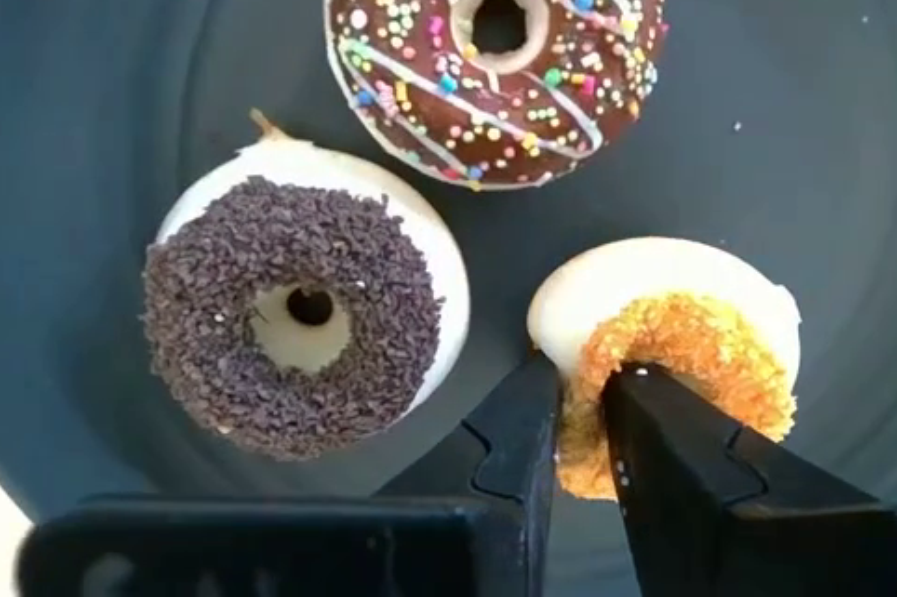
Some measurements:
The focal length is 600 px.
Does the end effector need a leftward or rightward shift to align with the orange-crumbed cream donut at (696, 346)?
Right.
